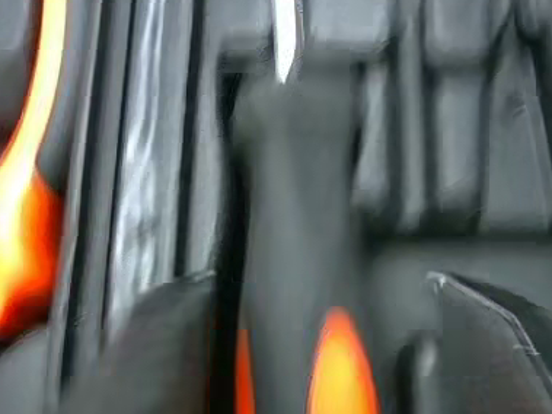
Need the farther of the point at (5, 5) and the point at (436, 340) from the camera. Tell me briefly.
My answer is the point at (5, 5).
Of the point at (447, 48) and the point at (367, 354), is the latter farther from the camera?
No
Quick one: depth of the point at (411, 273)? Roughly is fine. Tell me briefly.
About 10 cm from the camera.
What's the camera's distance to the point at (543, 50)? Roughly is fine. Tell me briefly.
Estimated at 11 cm.
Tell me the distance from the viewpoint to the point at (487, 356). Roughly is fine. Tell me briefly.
The depth is 7 cm.
